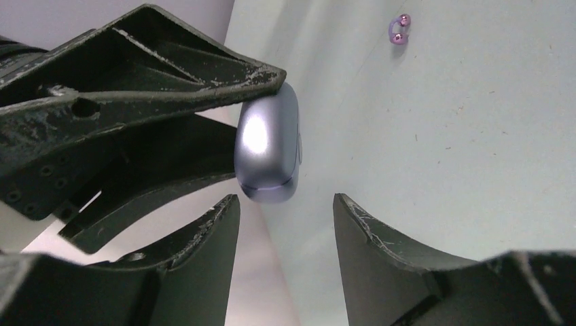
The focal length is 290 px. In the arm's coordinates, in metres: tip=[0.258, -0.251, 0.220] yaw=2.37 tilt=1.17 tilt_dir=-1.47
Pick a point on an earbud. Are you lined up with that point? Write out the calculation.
Earbud: pixel (399, 37)
Going straight down, the gripper lands at: (499, 156)
Offset right in the image ≈ -0.105 m
Offset up in the image ≈ 0.110 m
Image right, in the arm's axes = (cos(yaw), sin(yaw)) = (cos(2.37), sin(2.37)) = (-0.717, 0.697)
Image up, in the arm's axes = (-sin(yaw), cos(yaw)) = (-0.697, -0.717)
Move = offset right × image right + offset up × image up = -0.105 × (-0.717, 0.697) + 0.110 × (-0.697, -0.717) = (-0.001, -0.152) m
New position = tip + move = (0.258, -0.251) + (-0.001, -0.152) = (0.257, -0.403) m
Distance to move = √((-0.001)² + (-0.152)²) = 0.152 m
Lined up (within 0.02 m)? 0.152 ≥ 0.02, so no
